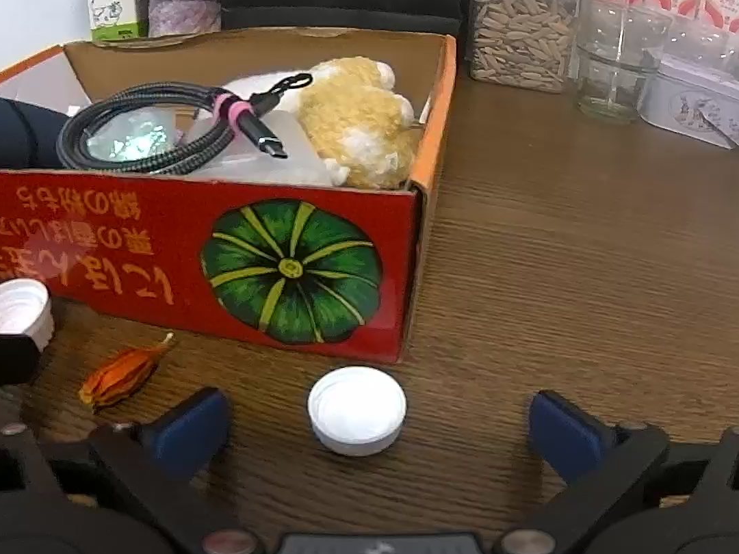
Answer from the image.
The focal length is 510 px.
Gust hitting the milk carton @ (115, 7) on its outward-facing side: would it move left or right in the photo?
right
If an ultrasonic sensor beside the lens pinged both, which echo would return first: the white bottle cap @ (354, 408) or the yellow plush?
the white bottle cap
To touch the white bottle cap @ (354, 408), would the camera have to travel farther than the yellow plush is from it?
no
